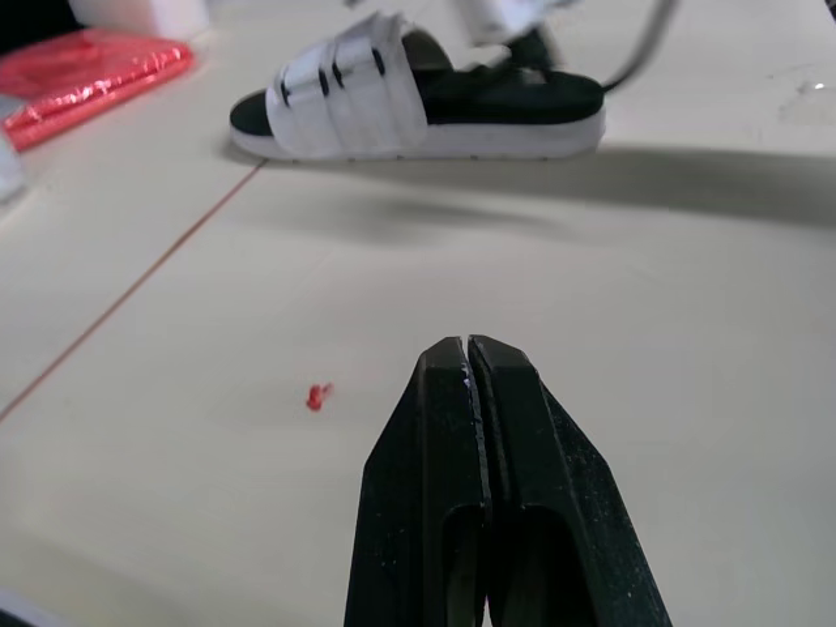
[request] Find the depth of the white woven strap at pixel <346, 98>. Give it in cm. A rough figure will do.
[reply] 29 cm
[request] Please work out how wide the white woven strap at pixel <346, 98> is. Give it in cm. A rough figure will do.
[reply] 6 cm
